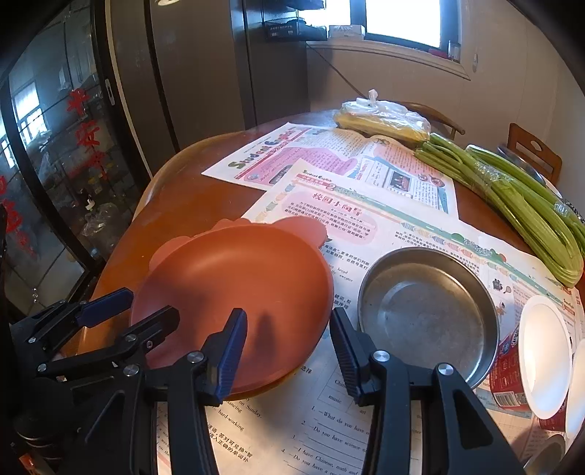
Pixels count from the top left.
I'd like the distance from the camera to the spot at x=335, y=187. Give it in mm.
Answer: It's roughly 271 millimetres from the lens.
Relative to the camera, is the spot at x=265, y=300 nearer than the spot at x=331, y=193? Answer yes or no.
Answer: yes
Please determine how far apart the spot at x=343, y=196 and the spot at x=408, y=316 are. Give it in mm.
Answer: About 160 millimetres, straight-line.
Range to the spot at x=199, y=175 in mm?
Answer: 321 millimetres, roughly.
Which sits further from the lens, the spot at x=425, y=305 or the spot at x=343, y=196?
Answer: The spot at x=343, y=196, I'd say.
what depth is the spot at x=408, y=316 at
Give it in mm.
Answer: Roughly 162 millimetres.
